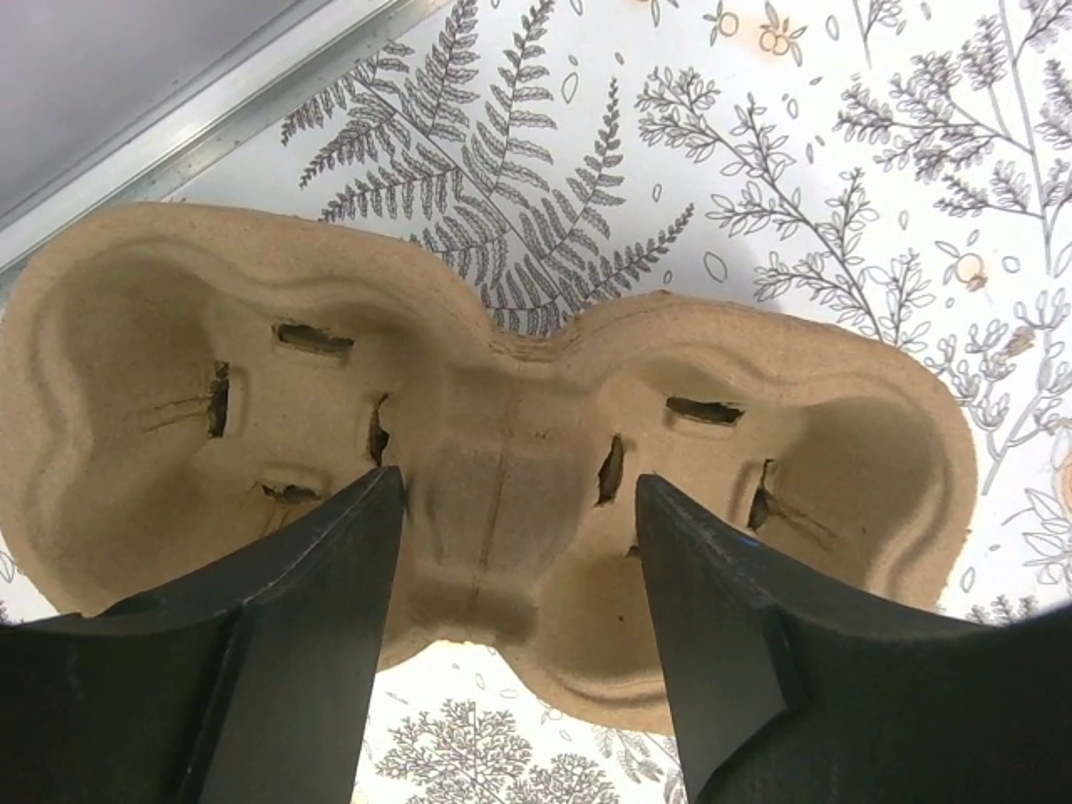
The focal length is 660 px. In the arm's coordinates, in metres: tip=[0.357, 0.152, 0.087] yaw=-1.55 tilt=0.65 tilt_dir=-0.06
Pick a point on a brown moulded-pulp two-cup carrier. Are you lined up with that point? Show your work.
Brown moulded-pulp two-cup carrier: pixel (210, 367)
Where the gripper would land if it went straight down: (516, 487)
Gap right in the image ≈ -0.078 m
Gap up in the image ≈ 0.024 m
Image right, in the arm's axes = (cos(yaw), sin(yaw)) = (cos(-1.55), sin(-1.55)) = (0.021, -1.000)
Image up, in the arm's axes = (-sin(yaw), cos(yaw)) = (1.000, 0.021)
Move = gap right × image right + gap up × image up = -0.078 × (0.021, -1.000) + 0.024 × (1.000, 0.021) = (0.022, 0.079) m
New position = tip + move = (0.357, 0.152) + (0.022, 0.079) = (0.379, 0.231) m
Length of the move = √(0.022² + 0.079²) = 0.082 m
Lined up (within 0.02 m)? 0.082 ≥ 0.02, so no
